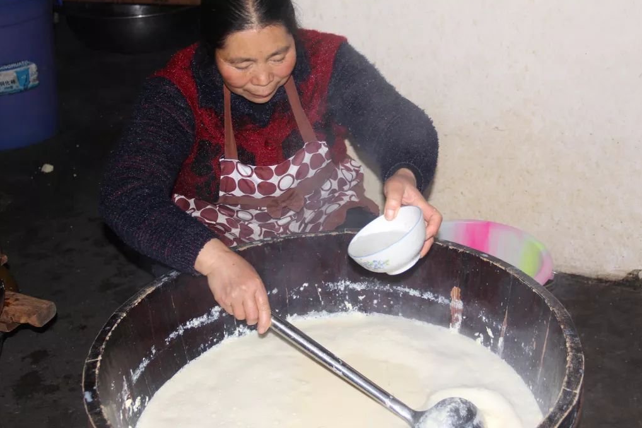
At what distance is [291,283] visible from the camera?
2061 mm

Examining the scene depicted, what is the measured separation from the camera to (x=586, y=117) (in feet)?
8.81

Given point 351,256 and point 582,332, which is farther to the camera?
point 582,332

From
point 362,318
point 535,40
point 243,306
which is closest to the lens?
point 243,306

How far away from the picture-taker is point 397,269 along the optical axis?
67.8 inches

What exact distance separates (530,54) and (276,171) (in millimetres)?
1086

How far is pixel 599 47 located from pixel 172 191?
5.11 feet

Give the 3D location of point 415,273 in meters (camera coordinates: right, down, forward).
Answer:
(0.26, 0.16, 2.01)

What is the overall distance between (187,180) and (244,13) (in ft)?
2.09

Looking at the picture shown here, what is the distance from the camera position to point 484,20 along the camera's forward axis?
2613mm

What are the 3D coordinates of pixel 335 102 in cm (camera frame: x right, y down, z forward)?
(4, -34, 223)

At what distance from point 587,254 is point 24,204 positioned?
280 cm

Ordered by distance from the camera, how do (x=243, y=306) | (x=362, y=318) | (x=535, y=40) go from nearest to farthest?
(x=243, y=306) < (x=362, y=318) < (x=535, y=40)

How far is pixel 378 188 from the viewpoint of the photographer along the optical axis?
120 inches

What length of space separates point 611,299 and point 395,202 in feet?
5.09

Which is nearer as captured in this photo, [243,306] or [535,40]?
[243,306]

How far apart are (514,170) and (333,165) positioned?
0.88 m

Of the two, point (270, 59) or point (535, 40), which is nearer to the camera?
point (270, 59)

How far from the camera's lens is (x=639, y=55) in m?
2.55

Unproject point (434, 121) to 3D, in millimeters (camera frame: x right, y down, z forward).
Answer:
(448, -364, 2870)

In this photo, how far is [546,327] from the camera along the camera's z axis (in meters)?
1.66

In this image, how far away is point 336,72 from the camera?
85.7 inches

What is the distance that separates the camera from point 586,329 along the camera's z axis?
9.12 feet
